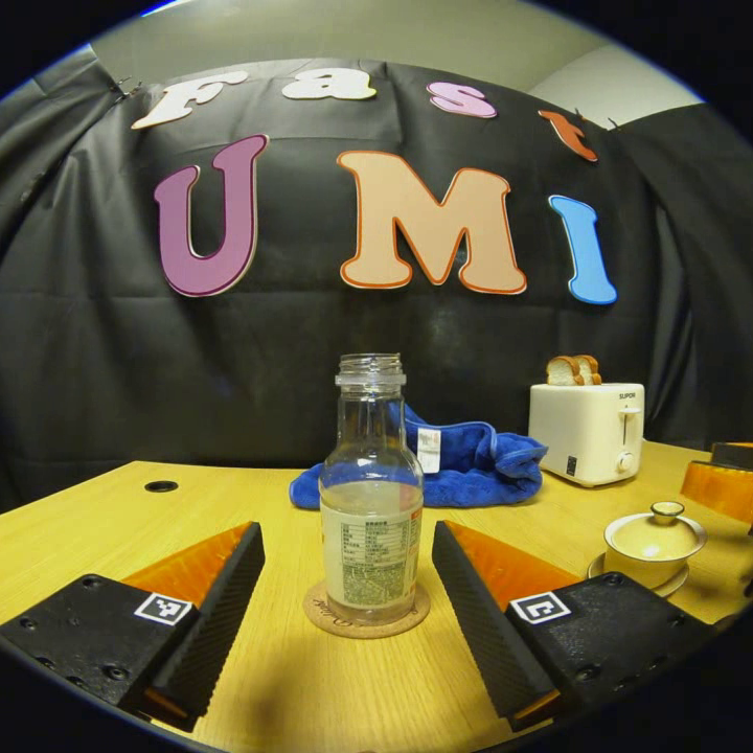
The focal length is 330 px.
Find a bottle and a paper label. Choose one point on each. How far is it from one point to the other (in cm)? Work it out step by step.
Bottle: at (370, 484), depth: about 15.9 cm
Paper label: at (430, 437), depth: about 38.8 cm
Difference in the image plane: about 8.9 cm
Depth difference = 38.8 - 15.9 = 22.9 cm
Distance = sqrt(difference in the image plane^2 + depth difference^2) = sqrt(8.9^2 + 22.9^2) = 24.6 cm
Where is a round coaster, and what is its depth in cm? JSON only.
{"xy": [319, 613], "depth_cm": 18.3}
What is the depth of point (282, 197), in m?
0.493
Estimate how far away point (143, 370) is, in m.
0.523
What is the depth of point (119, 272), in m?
0.505
